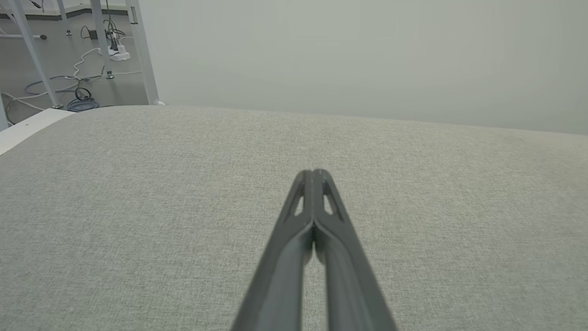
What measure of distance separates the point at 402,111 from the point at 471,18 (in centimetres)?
23.5

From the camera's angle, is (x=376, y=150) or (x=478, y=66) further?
(x=478, y=66)

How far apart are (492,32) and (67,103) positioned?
154.1 centimetres

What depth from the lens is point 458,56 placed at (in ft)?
1.972

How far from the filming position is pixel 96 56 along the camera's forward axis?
173.9 cm

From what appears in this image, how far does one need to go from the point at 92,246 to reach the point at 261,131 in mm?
226

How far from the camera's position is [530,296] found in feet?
0.684

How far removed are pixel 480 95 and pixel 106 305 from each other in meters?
0.779

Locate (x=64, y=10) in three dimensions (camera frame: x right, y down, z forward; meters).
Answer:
(-1.883, -1.270, 2.256)

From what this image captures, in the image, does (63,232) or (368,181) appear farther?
(368,181)

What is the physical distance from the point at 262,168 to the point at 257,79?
1.357ft

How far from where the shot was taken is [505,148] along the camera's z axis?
391 mm

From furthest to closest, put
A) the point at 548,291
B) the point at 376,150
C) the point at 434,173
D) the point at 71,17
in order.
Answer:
the point at 71,17, the point at 376,150, the point at 434,173, the point at 548,291

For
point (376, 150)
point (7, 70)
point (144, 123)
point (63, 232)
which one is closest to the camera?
point (63, 232)

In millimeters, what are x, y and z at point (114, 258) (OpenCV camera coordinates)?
(-138, 72, 220)

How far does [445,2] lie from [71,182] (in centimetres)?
67.9

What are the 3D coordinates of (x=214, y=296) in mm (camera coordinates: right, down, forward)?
(-55, 92, 201)

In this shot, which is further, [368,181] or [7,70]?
[7,70]

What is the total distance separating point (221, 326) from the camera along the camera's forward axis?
187mm

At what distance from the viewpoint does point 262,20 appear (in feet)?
1.925

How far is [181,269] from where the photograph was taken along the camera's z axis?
0.708 ft

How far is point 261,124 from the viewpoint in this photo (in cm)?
40.7

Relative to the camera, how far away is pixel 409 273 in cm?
22.0
